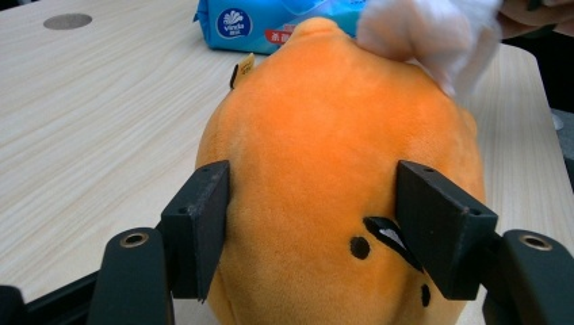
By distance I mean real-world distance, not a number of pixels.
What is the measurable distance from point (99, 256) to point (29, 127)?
0.445ft

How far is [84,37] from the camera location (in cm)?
32.0

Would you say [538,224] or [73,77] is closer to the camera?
[538,224]

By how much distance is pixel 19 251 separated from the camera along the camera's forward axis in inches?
6.05

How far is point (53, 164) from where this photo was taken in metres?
0.195

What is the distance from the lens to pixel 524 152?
0.771ft

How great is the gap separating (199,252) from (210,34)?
0.925 feet

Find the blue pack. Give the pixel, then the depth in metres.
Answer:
(271, 22), 0.284 metres

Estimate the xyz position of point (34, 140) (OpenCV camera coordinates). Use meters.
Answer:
(-0.181, -0.016, 0.209)

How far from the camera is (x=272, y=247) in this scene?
3.22 inches

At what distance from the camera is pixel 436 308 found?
0.083m

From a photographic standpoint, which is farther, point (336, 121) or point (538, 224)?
point (538, 224)

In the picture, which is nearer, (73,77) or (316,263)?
(316,263)

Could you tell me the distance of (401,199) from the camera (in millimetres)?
88

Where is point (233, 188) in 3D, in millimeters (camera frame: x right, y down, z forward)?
(-16, 8, 90)

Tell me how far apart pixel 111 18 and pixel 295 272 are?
0.408m

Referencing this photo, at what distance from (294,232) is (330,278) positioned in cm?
1.6

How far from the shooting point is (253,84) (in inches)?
3.80
